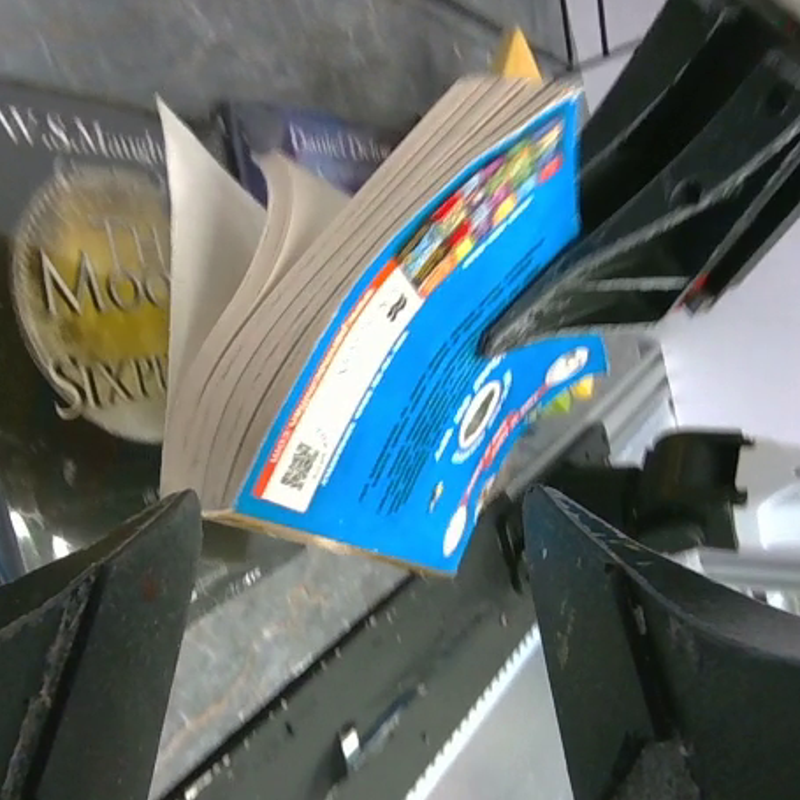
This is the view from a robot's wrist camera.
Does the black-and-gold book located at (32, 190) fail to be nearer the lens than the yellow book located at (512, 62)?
No.

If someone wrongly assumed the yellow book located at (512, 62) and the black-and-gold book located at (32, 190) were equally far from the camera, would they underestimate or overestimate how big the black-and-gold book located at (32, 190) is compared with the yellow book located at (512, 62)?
Overestimate.

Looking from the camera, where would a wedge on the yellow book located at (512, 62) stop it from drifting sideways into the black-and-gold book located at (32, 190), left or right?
Left.

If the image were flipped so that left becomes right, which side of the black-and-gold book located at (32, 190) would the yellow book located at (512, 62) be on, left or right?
Left.

